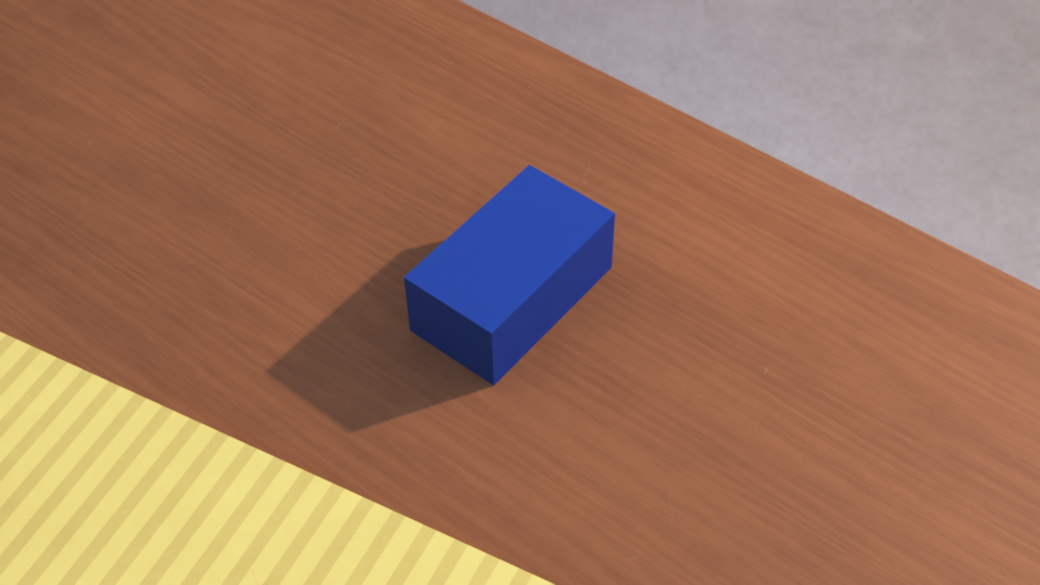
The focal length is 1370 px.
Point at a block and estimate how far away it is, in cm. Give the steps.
Position in the image: (509, 273)
Edge pixels: (434, 346), (584, 196)
Apparent span = √((584 - 434)² + (346 - 196)²) = 212 px
Physical span ≈ 6.4 cm
Depth = focal length × physical span / apparent span = 1370 × 6.4 / 212 = 41.4 cm
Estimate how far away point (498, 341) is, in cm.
38.9
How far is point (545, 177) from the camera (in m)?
0.421
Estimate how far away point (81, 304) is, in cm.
42.4
